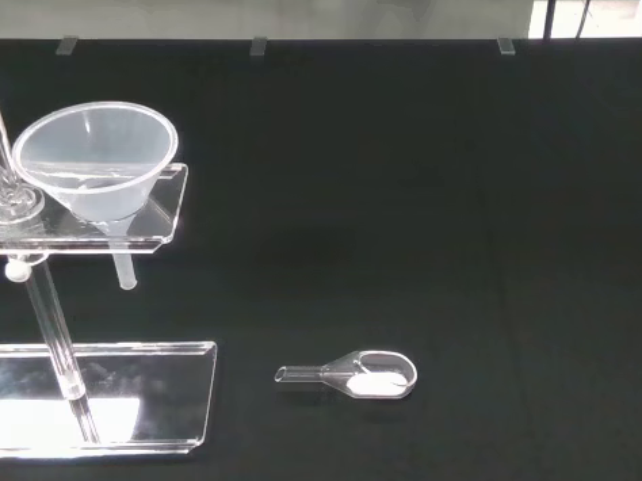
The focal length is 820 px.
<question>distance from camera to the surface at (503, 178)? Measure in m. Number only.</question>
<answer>0.818</answer>
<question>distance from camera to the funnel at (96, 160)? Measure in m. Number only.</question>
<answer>0.498</answer>
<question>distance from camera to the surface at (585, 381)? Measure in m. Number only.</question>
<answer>0.624</answer>
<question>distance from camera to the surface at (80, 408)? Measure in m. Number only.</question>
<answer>0.612</answer>
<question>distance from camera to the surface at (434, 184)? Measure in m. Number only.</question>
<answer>0.812</answer>
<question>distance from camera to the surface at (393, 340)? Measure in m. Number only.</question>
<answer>0.658</answer>
